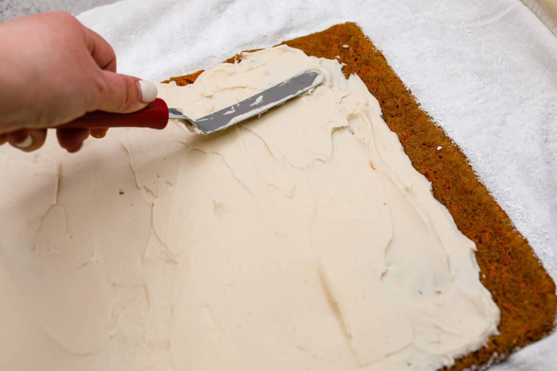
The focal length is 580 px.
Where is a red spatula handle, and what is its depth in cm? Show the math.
Pixel: (124, 120)
Edge pixels: (56, 127), (167, 113)
Apparent span = √((167 − 56)² + (127 − 113)²) = 112 px
Physical span ≈ 7.4 cm
Depth = focal length × physical span ÷ apparent span = 580 × 7.4 ÷ 112 = 38.3 cm
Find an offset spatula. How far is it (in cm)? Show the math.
Pixel: (206, 122)
Edge pixels: (59, 126), (324, 79)
Apparent span = √((324 − 59)² + (126 − 79)²) = 269 px
Physical span ≈ 20.7 cm
Depth = focal length × physical span ÷ apparent span = 580 × 20.7 ÷ 269 = 44.6 cm
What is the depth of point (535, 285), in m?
0.396
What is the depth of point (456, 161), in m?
0.450
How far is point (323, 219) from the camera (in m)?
0.405
